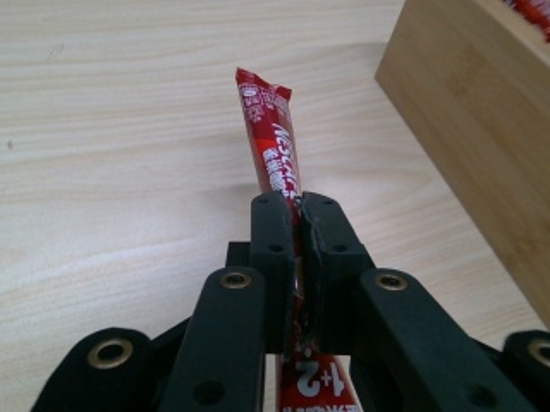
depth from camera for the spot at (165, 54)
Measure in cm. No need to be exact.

24 cm

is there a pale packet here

No

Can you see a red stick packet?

Yes

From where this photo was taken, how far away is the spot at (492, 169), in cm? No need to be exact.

17 cm

